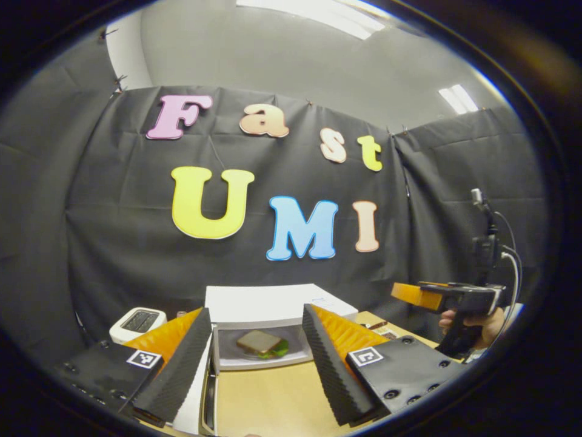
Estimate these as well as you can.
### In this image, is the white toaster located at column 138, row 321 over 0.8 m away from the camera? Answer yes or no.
No

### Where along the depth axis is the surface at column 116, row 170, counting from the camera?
0.548 m

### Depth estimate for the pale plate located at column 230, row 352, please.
0.485 m

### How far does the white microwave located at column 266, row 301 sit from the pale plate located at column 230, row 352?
0.264 m

